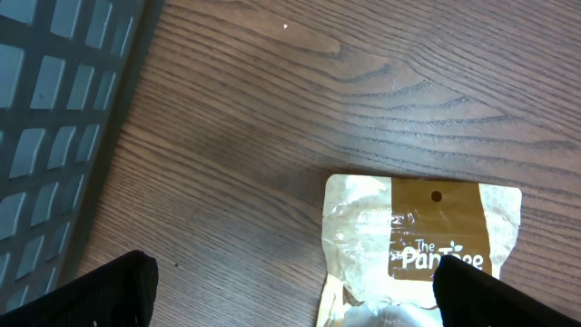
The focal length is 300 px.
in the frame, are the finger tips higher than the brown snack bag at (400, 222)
No.
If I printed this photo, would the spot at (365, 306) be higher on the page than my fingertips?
No.
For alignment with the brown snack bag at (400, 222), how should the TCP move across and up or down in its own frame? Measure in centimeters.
Right 7 cm, down 4 cm.
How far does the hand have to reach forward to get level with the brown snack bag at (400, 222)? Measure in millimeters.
82 mm.
